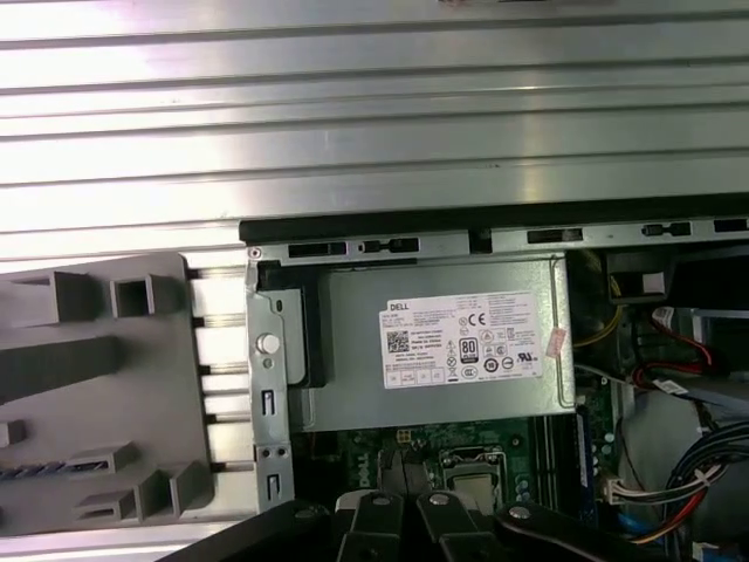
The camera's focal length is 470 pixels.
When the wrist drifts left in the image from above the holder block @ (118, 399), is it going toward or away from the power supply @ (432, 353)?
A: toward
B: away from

B

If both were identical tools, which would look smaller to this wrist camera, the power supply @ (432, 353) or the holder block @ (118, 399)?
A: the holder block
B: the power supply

A

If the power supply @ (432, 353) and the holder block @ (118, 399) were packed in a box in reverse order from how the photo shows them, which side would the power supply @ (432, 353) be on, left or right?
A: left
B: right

A

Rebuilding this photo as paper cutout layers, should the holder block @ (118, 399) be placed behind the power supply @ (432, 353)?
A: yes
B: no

A

